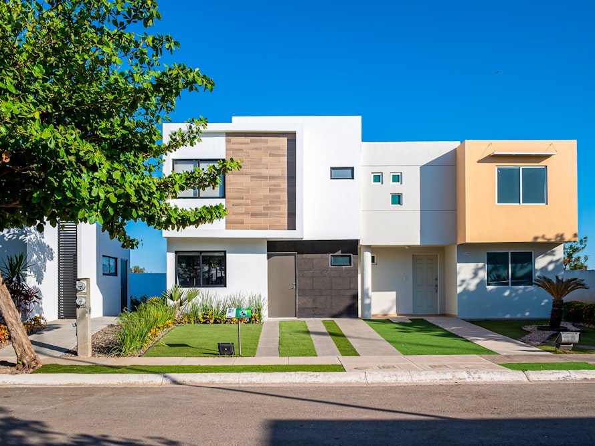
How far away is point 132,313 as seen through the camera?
13505mm

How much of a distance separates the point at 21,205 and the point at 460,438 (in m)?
8.63

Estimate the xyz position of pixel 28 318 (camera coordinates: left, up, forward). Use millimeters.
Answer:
(8266, -2941, 16133)

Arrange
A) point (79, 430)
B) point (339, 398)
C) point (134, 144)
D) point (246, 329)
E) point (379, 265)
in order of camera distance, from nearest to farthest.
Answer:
point (79, 430) < point (339, 398) < point (134, 144) < point (246, 329) < point (379, 265)

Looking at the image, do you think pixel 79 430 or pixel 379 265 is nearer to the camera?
pixel 79 430

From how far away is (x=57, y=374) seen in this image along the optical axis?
9898mm

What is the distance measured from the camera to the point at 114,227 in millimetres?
10876

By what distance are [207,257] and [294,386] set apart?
9426mm

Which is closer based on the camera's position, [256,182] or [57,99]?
[57,99]

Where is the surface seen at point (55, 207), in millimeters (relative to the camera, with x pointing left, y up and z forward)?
(4368, 278, 9490)

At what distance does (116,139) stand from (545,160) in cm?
1402

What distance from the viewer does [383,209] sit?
18896 millimetres

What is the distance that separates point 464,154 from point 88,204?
12951mm

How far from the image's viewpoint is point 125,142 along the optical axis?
1063 cm

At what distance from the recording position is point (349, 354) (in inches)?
473

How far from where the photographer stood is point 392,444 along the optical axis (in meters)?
6.18

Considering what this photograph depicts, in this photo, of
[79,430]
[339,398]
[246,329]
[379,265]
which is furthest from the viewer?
[379,265]

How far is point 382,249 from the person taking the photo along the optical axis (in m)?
20.1

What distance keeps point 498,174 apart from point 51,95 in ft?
46.2

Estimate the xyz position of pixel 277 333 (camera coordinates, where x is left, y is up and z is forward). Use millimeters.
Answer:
(576, -3179, 15052)

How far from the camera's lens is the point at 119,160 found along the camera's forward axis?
403 inches

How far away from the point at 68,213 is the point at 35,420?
13.5ft

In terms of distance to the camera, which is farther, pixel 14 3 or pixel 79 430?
pixel 14 3
